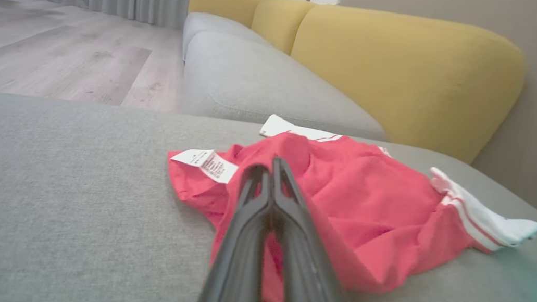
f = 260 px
Which of the image's two halves, left or right, should you print if you want the red cloth near column 392, row 234 in the print? Answer: Right.
Would you be wrong to say the red cloth near column 392, row 234 is in neither the centre nor the right of the picture? Answer: Yes.
